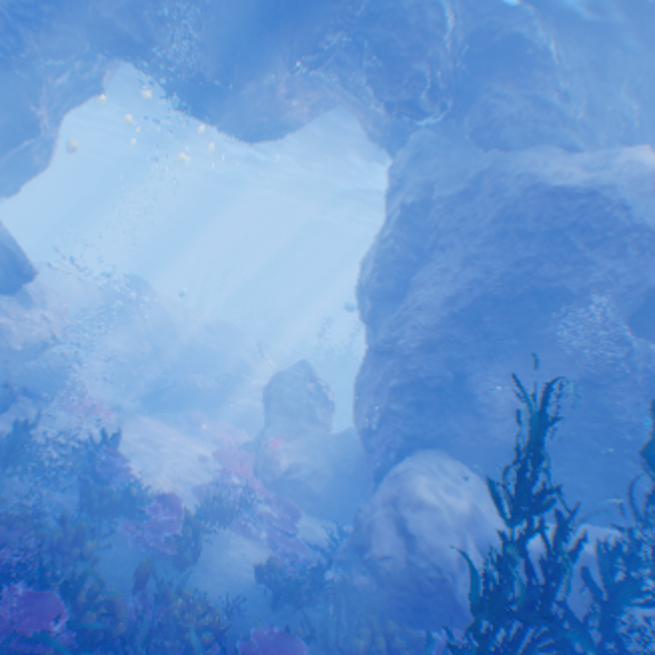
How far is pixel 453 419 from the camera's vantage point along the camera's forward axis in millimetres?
14500

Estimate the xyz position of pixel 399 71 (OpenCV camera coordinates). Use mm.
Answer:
(1405, -5449, 14271)

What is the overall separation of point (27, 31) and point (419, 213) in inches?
398

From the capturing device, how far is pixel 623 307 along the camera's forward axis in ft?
42.2

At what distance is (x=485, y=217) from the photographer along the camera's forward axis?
14.4m

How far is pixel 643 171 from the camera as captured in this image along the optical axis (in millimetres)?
12888

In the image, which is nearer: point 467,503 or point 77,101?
point 467,503

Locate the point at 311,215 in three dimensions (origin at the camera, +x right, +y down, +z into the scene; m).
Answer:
(-1.97, -10.61, 61.95)

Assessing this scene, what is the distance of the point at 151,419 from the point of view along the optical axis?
23.5 m

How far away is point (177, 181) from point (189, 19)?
5466 centimetres

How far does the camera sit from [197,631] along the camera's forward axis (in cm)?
943

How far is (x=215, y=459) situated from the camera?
19366 millimetres

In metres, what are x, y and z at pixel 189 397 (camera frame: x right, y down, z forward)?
(-5.77, 2.90, 25.61)

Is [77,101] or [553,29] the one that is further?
[77,101]

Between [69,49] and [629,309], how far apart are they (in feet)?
44.5

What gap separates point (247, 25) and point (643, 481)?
13.1 meters

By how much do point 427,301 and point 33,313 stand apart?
417 inches

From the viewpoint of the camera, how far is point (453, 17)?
14.1 metres

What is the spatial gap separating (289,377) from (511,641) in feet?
42.8

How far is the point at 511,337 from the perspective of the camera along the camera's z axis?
14.3 meters

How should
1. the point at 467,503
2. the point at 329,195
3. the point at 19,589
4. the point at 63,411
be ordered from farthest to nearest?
the point at 329,195 > the point at 63,411 > the point at 467,503 > the point at 19,589

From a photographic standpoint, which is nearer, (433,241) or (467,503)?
(467,503)

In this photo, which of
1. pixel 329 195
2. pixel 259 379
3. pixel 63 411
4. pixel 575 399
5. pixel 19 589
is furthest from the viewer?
pixel 329 195
